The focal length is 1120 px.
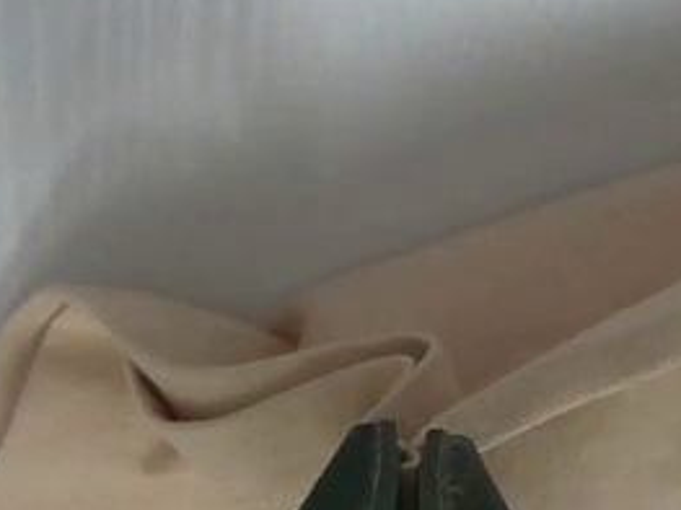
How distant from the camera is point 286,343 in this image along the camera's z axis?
0.212 metres

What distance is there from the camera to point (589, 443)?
22.4cm

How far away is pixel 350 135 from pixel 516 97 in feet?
0.103

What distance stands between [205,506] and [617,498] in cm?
8.5

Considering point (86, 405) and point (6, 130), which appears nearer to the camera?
point (6, 130)

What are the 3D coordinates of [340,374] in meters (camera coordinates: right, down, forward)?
(0.000, 0.022, 0.205)

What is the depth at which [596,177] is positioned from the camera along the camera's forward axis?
0.705ft

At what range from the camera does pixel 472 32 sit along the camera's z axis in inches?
7.75

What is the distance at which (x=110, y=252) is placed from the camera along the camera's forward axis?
0.203m

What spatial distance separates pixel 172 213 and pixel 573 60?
7.7 centimetres

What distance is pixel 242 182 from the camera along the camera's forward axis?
0.660ft

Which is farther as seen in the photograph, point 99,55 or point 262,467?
point 262,467

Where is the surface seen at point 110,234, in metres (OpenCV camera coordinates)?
(-0.040, -0.003, 0.201)

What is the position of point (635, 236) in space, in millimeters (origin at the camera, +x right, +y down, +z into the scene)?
(58, -3, 215)

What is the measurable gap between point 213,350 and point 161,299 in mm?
13

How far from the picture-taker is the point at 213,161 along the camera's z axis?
19.9 cm

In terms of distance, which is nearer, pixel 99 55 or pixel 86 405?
pixel 99 55

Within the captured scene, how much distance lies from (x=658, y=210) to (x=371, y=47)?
6.6cm

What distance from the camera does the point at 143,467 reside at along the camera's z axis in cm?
21.7

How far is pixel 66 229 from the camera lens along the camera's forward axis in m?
0.199

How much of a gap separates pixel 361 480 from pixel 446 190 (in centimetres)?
10.0
